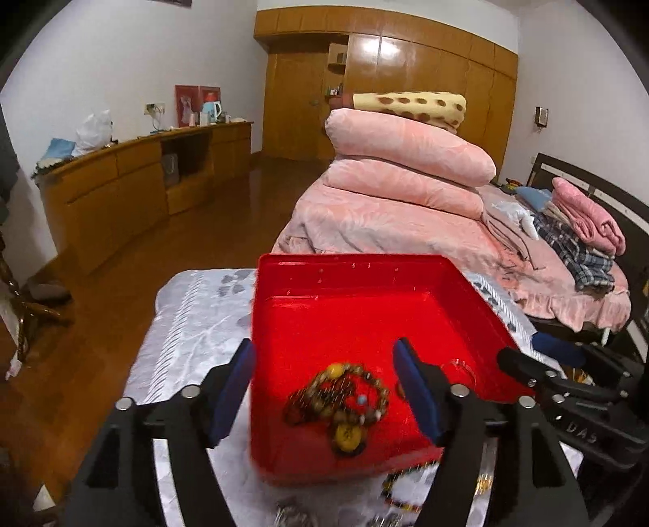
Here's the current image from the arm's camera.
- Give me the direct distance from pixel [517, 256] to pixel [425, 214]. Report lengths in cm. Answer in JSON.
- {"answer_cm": 37.2}
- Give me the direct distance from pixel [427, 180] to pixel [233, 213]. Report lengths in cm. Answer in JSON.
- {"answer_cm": 136.6}
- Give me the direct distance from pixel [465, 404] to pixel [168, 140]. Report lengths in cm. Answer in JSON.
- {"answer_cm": 200.7}
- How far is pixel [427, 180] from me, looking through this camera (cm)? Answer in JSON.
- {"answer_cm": 79.6}
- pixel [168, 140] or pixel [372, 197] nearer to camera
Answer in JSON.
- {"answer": "pixel [372, 197]"}
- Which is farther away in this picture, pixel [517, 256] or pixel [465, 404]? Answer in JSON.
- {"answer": "pixel [517, 256]"}
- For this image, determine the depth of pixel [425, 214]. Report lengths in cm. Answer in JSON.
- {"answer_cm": 80.6}
